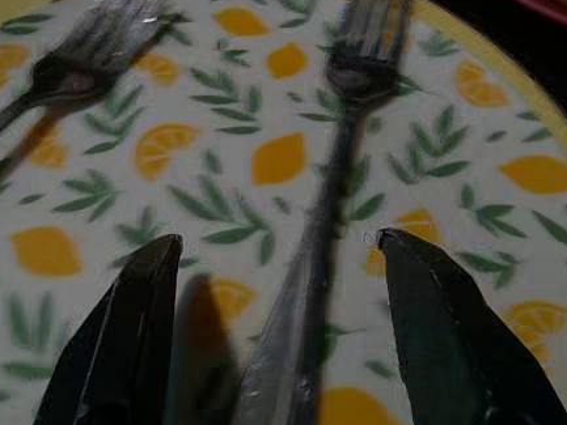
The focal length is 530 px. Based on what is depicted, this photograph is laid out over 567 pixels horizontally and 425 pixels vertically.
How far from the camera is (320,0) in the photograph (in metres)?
0.189

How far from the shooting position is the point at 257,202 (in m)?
0.140

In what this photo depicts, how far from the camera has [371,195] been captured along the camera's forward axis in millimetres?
146

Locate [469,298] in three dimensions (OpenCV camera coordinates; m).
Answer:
(0.029, 0.013, 0.086)

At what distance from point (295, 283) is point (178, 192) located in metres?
0.039

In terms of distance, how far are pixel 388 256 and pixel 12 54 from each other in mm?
126

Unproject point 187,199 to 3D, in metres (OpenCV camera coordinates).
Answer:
(-0.025, -0.004, 0.138)

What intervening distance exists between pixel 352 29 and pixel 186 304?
112 mm

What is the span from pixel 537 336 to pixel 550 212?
1.52 inches

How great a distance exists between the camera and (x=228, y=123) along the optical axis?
0.154 metres

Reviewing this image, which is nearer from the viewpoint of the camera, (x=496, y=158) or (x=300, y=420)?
(x=300, y=420)

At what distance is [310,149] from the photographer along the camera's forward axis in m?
0.153

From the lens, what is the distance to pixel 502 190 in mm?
153

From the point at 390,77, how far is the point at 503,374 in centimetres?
11.6

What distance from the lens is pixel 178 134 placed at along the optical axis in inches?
5.87

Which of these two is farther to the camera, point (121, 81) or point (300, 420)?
point (121, 81)

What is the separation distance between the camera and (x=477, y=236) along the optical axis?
0.143 meters

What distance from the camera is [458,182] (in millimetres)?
153

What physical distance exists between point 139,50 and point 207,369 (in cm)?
10.3

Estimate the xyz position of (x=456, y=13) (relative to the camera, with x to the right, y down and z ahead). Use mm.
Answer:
(68, -79, 210)
